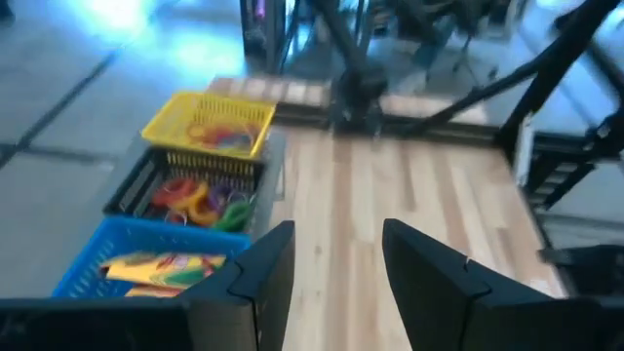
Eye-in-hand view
The side of the gripper that the blue bin at (88, 263) is on is the left.
The yellow bin at (211, 123) sits 39.9 cm from the gripper's fingertips.
In my own camera frame, to point at the blue bin at (88, 263) I have to go down.
